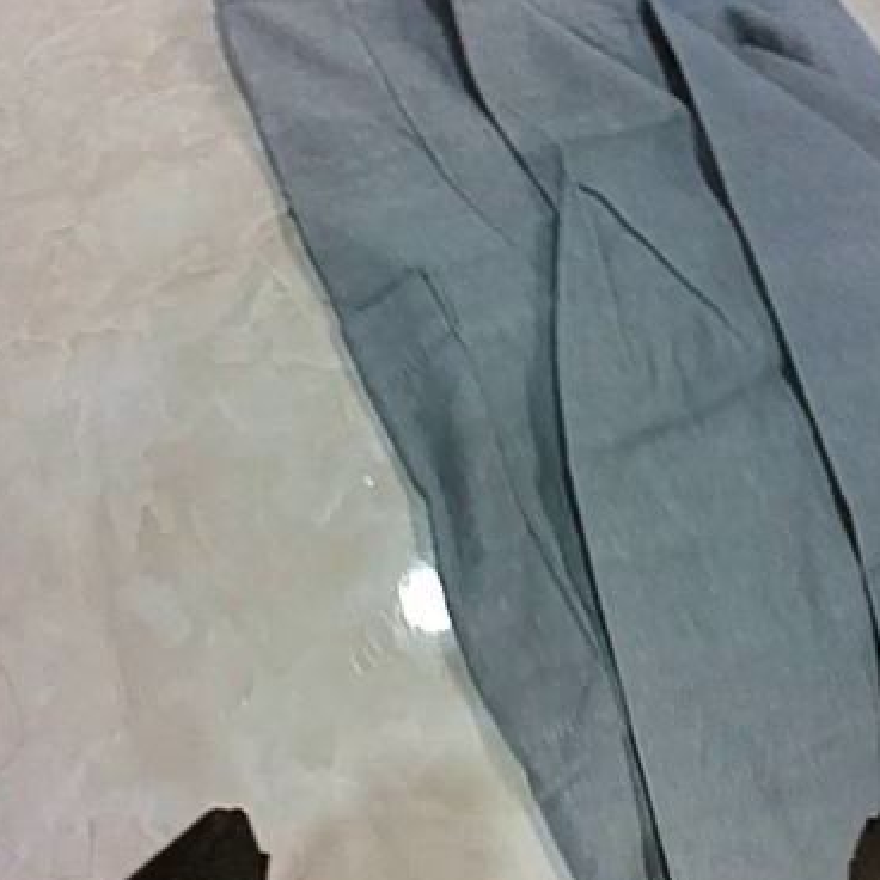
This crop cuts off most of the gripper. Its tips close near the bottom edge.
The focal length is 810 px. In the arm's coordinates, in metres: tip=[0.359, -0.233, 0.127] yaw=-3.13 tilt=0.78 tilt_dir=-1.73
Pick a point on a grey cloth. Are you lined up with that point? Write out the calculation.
Grey cloth: pixel (754, 395)
Going straight down, the gripper lands at: (479, 781)
Offset right in the picture ≈ 0.076 m
Offset up in the picture ≈ 0.110 m
Picture right, in the arm's axes = (cos(yaw), sin(yaw)) = (cos(-3.13), sin(-3.13)) = (-1.000, -0.012)
Picture up, in the arm's axes = (-sin(yaw), cos(yaw)) = (0.012, -1.000)
Move = offset right * picture right + offset up * picture up = 0.076 * (-1.000, -0.012) + 0.110 * (0.012, -1.000) = (-0.075, -0.111) m
New position = tip + move = (0.359, -0.233) + (-0.075, -0.111) = (0.284, -0.344) m
Distance to move = sqrt((-0.075)^2 + (-0.111)^2) = 0.134 m
Lined up (within 0.02 m)? 0.134 >= 0.02, so no
